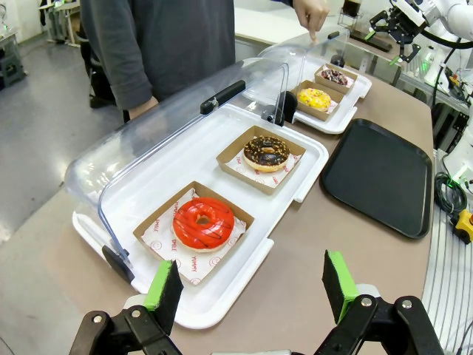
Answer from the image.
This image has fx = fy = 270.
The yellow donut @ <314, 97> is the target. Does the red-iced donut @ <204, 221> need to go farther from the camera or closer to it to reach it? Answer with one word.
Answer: Farther
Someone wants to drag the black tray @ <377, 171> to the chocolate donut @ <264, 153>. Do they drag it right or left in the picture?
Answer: Left
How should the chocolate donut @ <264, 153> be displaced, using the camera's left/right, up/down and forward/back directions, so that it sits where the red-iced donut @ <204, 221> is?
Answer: Left 10.7 cm, then down 11.8 cm, then back 12.0 cm
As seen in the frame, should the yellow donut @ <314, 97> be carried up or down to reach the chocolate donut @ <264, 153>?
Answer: Down
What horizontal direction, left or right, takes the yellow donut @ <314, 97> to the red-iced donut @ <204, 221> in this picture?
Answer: Left
